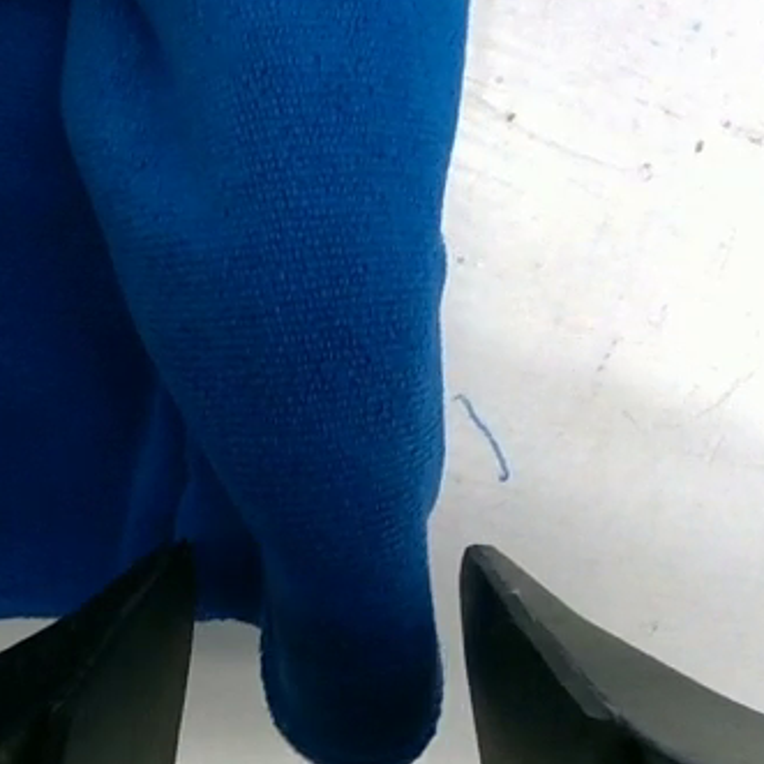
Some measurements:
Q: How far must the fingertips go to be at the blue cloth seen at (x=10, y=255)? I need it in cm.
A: 7.8
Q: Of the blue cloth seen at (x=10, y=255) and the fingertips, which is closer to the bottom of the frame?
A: the fingertips
